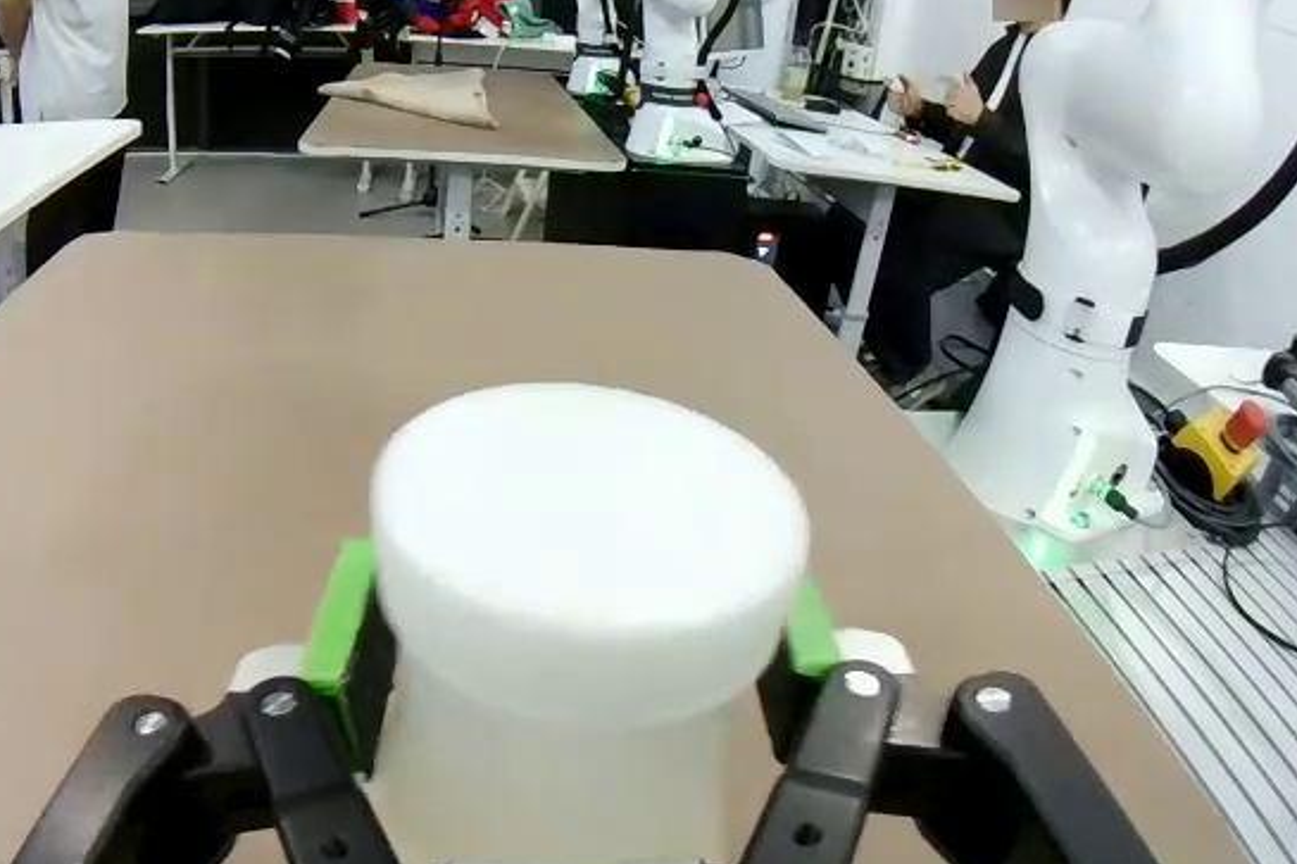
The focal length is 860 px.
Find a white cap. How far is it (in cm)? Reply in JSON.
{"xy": [591, 548], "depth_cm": 9.3}
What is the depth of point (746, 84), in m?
2.627
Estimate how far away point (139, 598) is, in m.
0.294
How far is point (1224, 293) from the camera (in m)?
2.219
